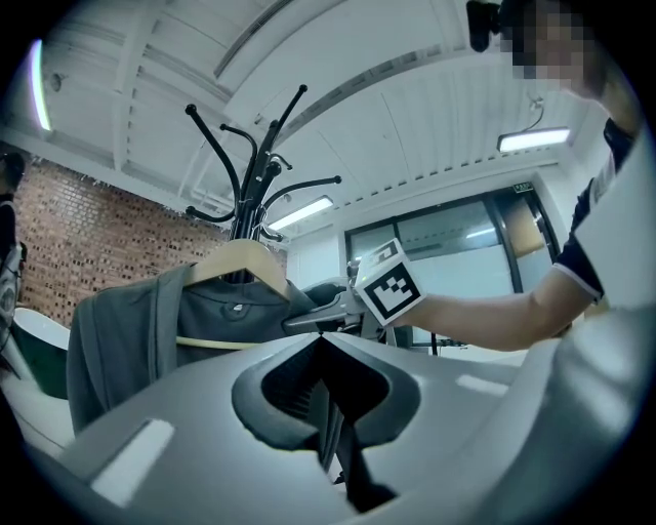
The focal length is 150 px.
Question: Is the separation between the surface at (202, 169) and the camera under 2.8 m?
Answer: Yes

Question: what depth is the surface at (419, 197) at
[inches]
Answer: 79.5 in from the camera.

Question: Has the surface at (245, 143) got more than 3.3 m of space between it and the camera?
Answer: No

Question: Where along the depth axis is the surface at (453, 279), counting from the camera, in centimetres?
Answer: 184.2 cm from the camera.

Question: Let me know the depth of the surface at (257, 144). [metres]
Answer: 1.451 m from the camera.

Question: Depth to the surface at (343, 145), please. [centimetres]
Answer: 152.7 cm, roughly.

